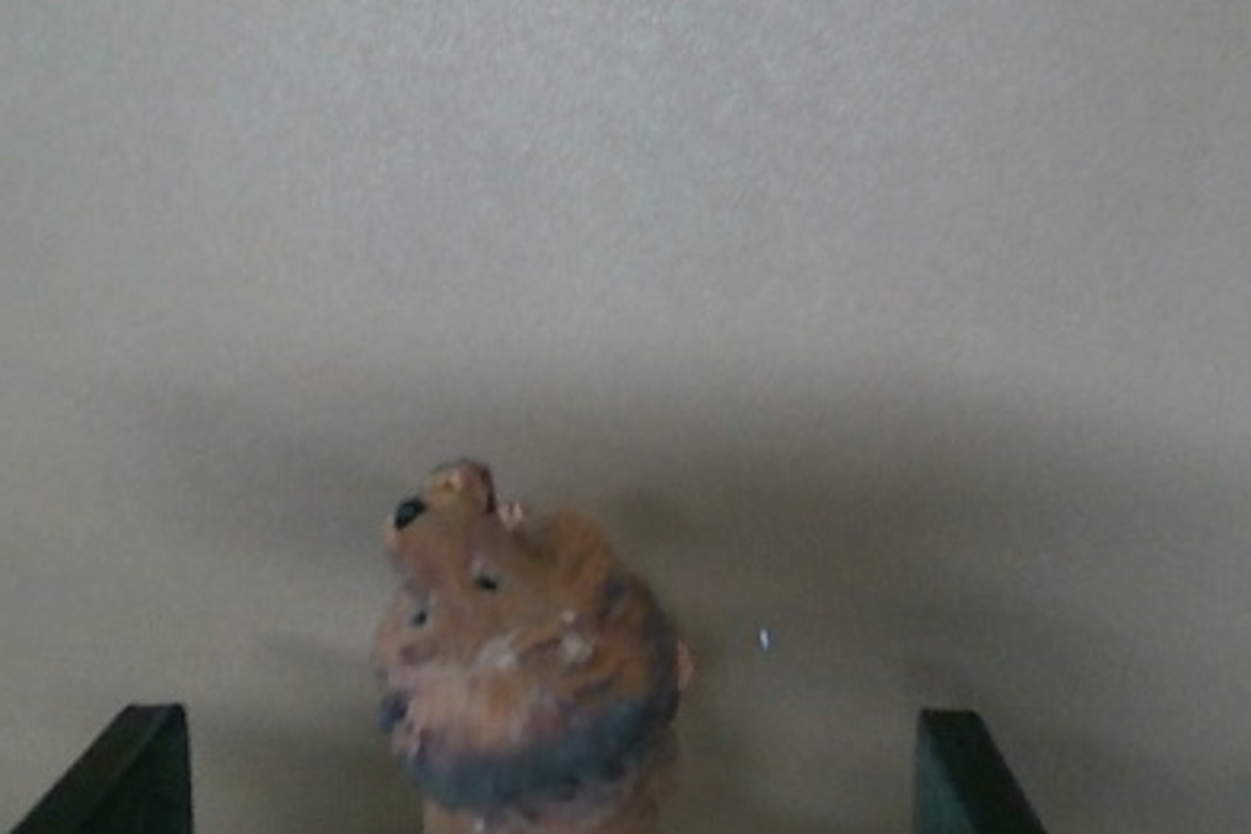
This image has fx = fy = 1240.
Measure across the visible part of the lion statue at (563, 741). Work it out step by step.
Real span ≈ 3.4 cm
Endpoints: (389, 741), (676, 741)
Apparent span = 676 - 389 = 287 px
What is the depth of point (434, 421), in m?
0.200
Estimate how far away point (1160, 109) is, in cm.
19.1
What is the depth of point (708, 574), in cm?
19.8
